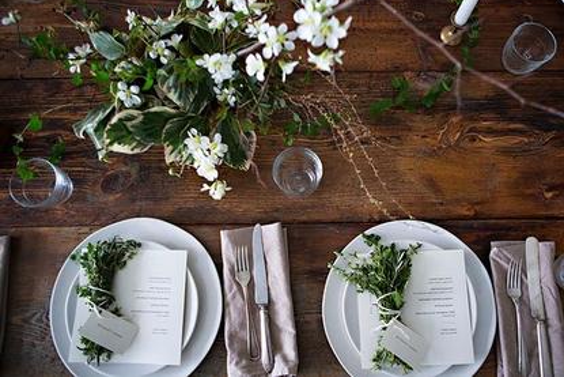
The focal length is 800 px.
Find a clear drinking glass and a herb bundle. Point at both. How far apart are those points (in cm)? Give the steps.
Clear drinking glass: at (41, 185), depth ≈ 129.0 cm
Herb bundle: at (381, 283), depth ≈ 120.0 cm
Difference in the image plane ≈ 55.8 cm
Depth difference = 129.0 - 120.0 = 9.0 cm
Straight-line distance = sqrt(difference in the image plane^2 + depth difference^2) = sqrt(55.8^2 + 9.0^2) = 56.5 cm
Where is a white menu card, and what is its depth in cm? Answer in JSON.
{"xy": [428, 310], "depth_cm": 121.8}
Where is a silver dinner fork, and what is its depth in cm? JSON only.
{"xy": [243, 283], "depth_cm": 122.9}
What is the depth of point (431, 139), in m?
1.32
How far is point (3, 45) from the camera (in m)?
1.35
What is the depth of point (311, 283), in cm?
125.4
